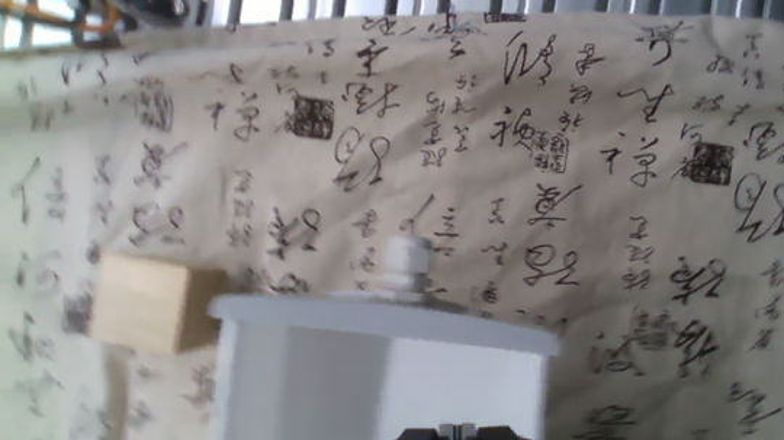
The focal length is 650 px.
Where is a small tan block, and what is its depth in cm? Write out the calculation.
Pixel: (153, 295)
Edges: (151, 350), (165, 264)
Span in the image = sqrt((165 - 151)^2 + (350 - 264)^2) = 87 px
Physical span: about 5.8 cm
Distance = focal length * physical span / span in the image = 650 * 5.8 / 87 = 43.3 cm
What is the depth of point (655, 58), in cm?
45.9
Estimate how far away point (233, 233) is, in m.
0.496
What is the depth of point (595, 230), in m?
0.492
